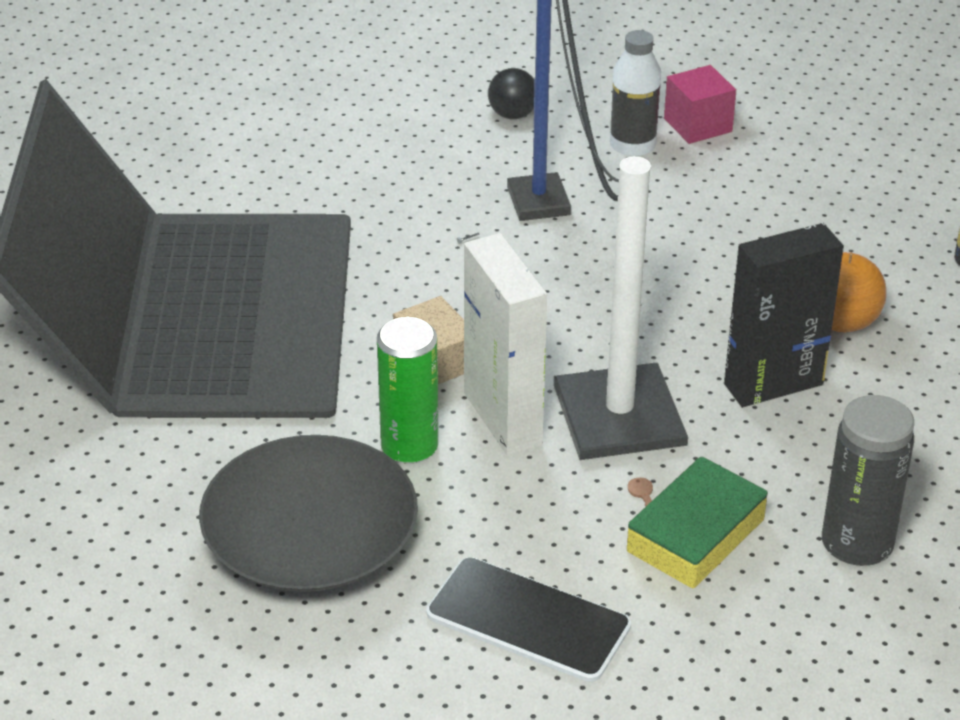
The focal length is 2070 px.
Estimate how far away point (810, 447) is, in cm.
189.5
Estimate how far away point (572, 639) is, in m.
1.71
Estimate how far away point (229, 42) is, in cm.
241.8
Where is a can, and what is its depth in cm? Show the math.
Pixel: (408, 390)
Endpoints: (378, 391), (437, 390)
Size in pixels = sqrt((437 - 378)**2 + (391 - 390)**2) = 59 px
Physical size ~ 5.2 cm
Distance from the camera = focal length * physical size / size in pixels = 2070 * 5.2 / 59 = 182.4 cm
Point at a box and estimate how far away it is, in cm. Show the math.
Pixel: (782, 314)
Endpoints: (731, 309), (832, 320)
Size in pixels = sqrt((832 - 731)**2 + (320 - 309)**2) = 102 px
Physical size ~ 9.6 cm
Distance from the camera = focal length * physical size / size in pixels = 2070 * 9.6 / 102 = 194.8 cm
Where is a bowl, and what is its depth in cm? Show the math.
Pixel: (308, 512)
Endpoints: (199, 518), (417, 507)
Size in pixels = sqrt((417 - 199)**2 + (518 - 507)**2) = 218 px
Physical size ~ 18.7 cm
Distance from the camera = focal length * physical size / size in pixels = 2070 * 18.7 / 218 = 177.6 cm
